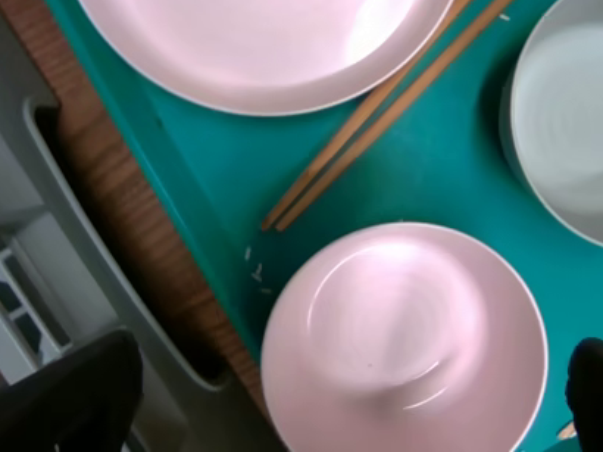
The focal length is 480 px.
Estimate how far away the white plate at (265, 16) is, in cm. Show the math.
Actual size ≈ 15.6 cm
Edge pixels: (90, 18), (441, 18)
Size in the image = 441 - 90 = 351 px
Depth = focal length · actual size / size in the image = 480 · 15.6 / 351 = 21.3 cm
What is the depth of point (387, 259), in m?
0.23
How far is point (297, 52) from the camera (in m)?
0.23
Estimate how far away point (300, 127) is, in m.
0.24
